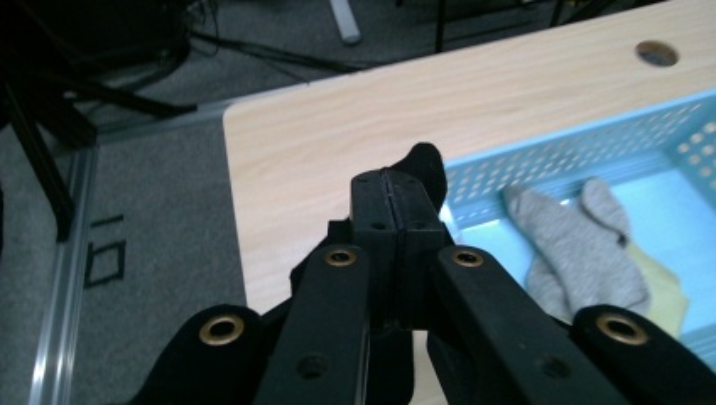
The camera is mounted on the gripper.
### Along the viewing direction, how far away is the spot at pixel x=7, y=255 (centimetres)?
107.1 centimetres.

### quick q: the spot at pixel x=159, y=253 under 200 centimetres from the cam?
Yep.

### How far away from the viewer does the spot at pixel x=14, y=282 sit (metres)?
1.031 metres.

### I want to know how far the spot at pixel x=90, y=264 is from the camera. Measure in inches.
41.5 inches.

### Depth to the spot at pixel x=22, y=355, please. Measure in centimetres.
93.6 centimetres.

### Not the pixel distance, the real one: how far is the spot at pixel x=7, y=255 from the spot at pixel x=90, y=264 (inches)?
10.1 inches.

